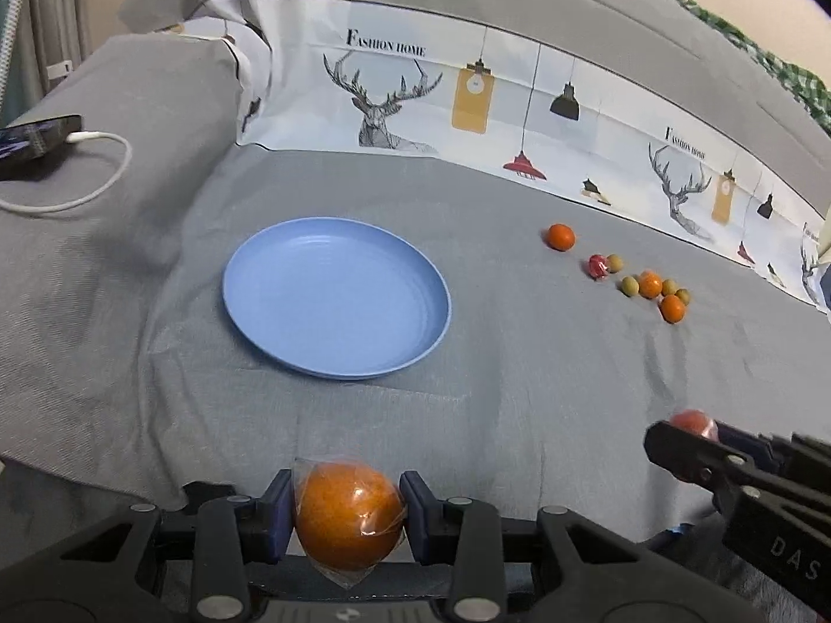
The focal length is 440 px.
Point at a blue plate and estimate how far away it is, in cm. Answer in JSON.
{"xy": [339, 299], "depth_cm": 38.8}
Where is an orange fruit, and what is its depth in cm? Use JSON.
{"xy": [349, 509], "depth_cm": 11.9}
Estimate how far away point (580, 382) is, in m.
0.377
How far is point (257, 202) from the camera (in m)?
0.474
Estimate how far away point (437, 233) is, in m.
0.482
